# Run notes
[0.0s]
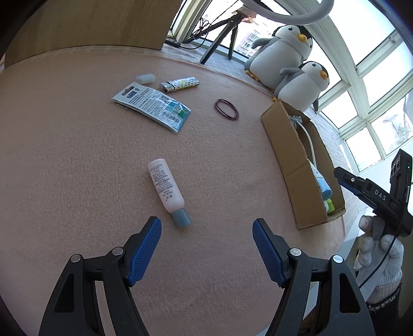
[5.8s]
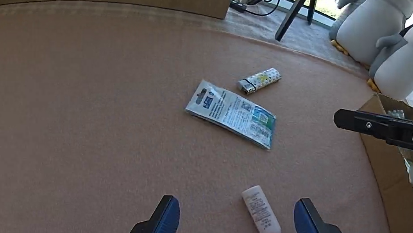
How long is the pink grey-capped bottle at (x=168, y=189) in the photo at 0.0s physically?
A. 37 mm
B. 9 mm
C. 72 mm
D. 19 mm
C
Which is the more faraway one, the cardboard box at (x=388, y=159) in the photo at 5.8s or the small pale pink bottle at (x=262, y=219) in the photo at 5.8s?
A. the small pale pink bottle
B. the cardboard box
B
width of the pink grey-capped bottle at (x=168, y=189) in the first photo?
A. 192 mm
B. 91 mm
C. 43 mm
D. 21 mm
D
